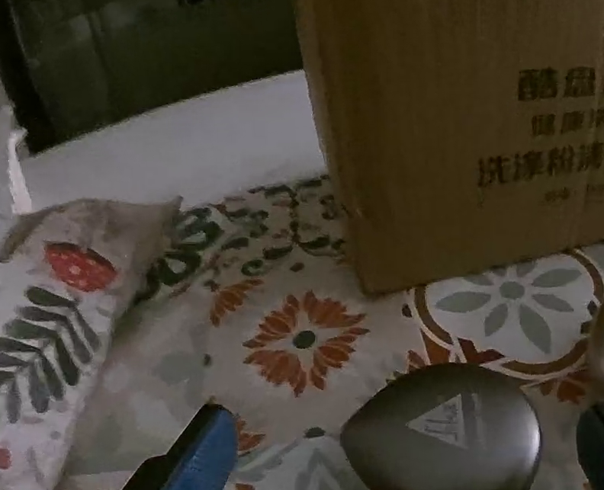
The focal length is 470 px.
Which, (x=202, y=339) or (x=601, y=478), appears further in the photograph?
(x=202, y=339)

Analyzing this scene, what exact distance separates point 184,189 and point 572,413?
0.982ft

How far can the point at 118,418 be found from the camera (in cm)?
18.6

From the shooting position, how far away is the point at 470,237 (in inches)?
7.36

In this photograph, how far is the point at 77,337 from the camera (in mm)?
186

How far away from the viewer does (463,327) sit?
0.596 ft

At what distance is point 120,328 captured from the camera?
0.771 feet

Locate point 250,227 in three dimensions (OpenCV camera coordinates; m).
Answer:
(-0.031, -0.011, 0.281)

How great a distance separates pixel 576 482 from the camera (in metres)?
0.115

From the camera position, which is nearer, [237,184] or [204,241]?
[204,241]

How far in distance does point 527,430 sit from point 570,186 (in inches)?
4.38

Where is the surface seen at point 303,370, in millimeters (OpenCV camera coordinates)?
(0, 50, 184)

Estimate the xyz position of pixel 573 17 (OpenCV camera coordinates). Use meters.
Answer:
(0.089, -0.083, 0.130)

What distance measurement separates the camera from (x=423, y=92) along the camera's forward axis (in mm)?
148

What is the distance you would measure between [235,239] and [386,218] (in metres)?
0.121

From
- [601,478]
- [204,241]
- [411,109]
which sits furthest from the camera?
[204,241]

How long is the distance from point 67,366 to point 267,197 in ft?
0.559

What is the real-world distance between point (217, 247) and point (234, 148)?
0.476ft

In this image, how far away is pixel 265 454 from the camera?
0.157 m

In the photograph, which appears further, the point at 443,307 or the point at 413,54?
the point at 443,307

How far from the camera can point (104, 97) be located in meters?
1.477

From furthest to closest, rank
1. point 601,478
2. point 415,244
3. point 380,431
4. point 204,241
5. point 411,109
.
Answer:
point 204,241, point 415,244, point 411,109, point 380,431, point 601,478
